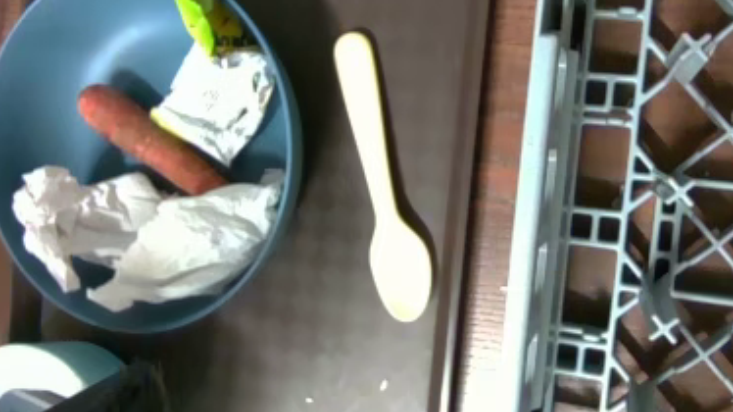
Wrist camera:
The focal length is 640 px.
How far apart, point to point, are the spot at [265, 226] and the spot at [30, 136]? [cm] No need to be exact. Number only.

17

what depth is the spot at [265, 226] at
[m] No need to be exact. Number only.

0.35

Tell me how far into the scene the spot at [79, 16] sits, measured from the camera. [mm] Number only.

390

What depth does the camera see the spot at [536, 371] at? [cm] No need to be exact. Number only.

27

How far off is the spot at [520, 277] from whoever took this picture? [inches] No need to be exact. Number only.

9

